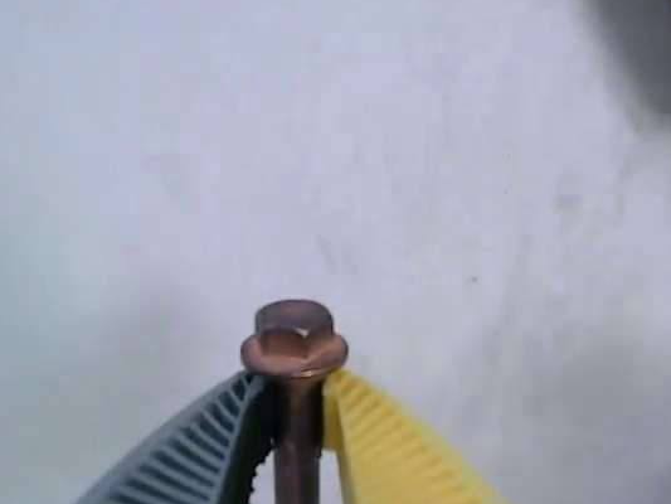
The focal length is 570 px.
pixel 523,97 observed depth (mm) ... 186
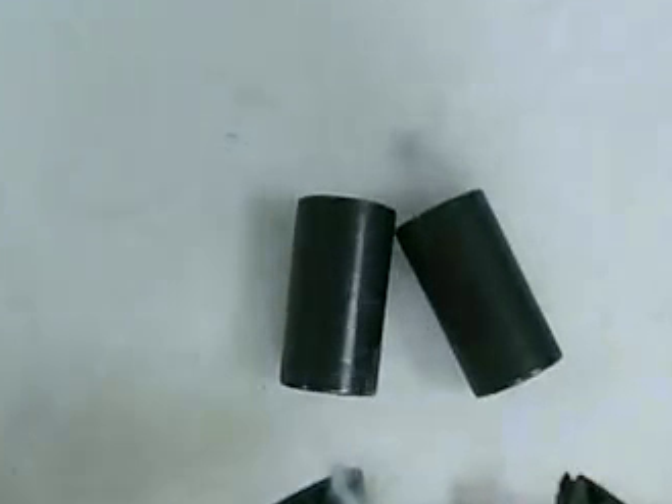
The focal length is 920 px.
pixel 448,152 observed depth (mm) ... 163
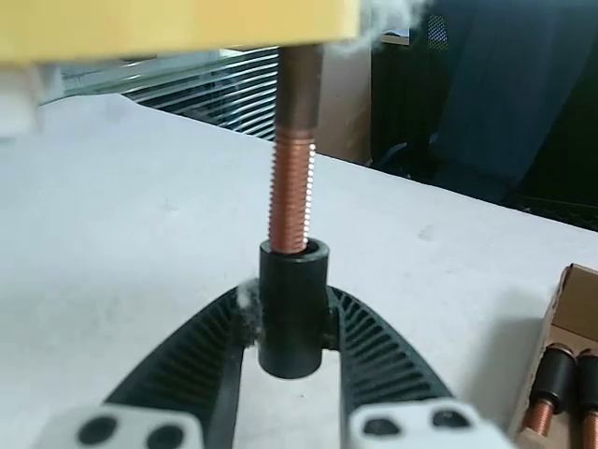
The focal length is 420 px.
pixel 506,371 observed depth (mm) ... 248
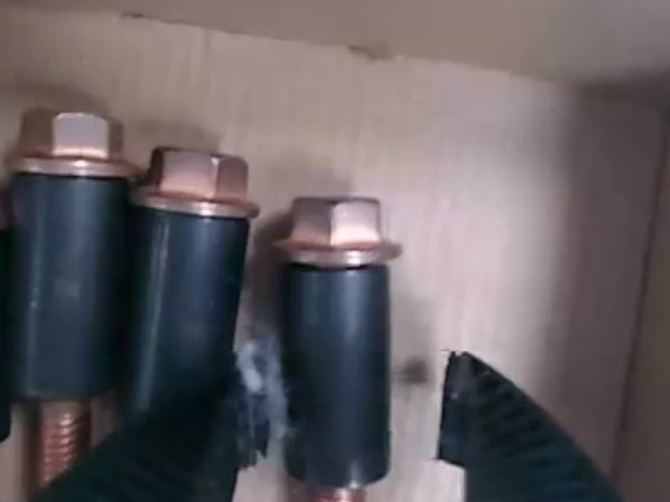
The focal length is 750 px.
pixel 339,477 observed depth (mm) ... 113
